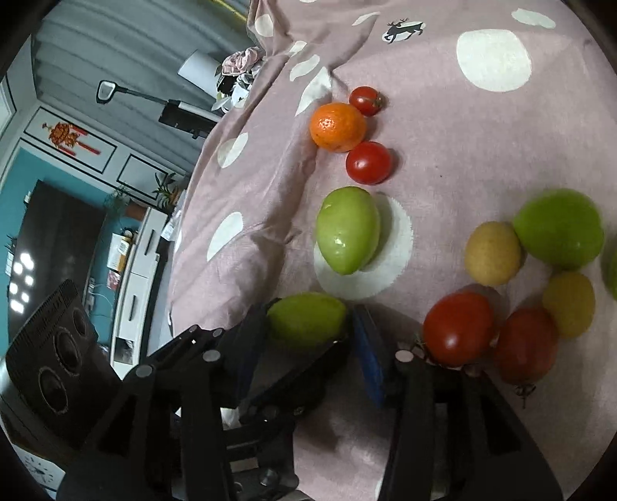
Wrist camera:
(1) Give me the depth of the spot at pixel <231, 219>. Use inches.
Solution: The camera is 10.5 inches from the spot at pixel <231, 219>.
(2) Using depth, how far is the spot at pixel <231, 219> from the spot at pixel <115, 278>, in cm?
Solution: I get 207.1 centimetres.
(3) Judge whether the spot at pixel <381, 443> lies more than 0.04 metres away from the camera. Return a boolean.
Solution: true
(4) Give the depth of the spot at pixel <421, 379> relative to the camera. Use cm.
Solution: Close to 6.4 centimetres.
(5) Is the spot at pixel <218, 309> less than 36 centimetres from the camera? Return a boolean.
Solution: true
